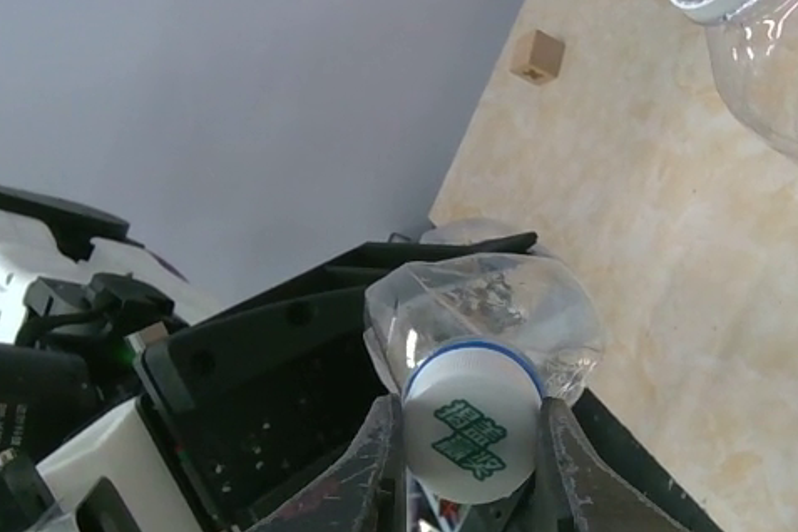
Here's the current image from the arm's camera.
To reach the bottle at (485, 313) in this image, which way should the white cap at (469, 445) go vertically?
A: up B: down
A
Does a 0.02 meters forward stroke of the gripper leave the fingertips short of the bottle at (485, 313)?
A: No B: Yes
B
